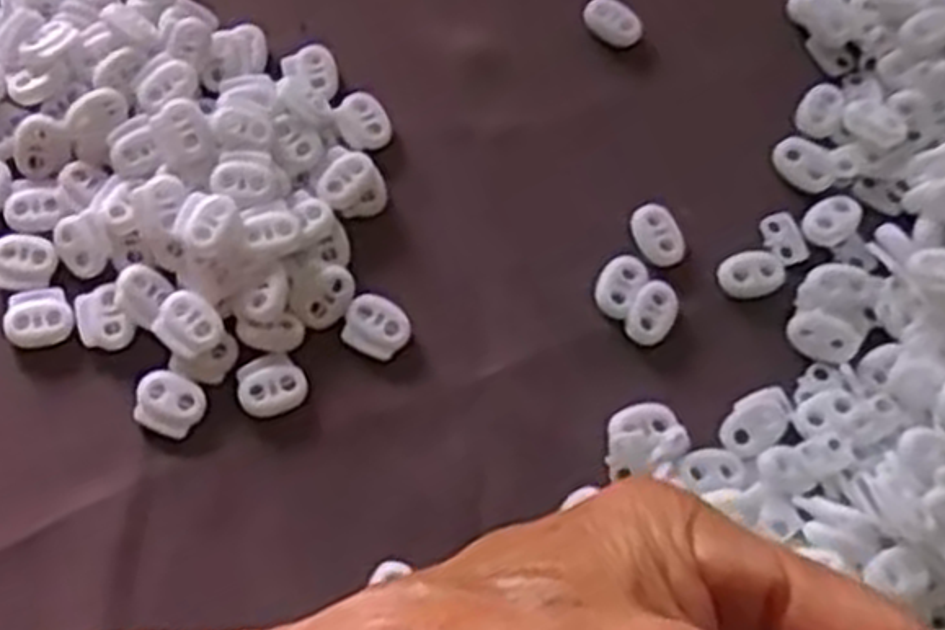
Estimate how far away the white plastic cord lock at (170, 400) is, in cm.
38.9
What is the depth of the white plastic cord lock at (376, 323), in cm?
40.5
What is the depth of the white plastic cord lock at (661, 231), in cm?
42.2
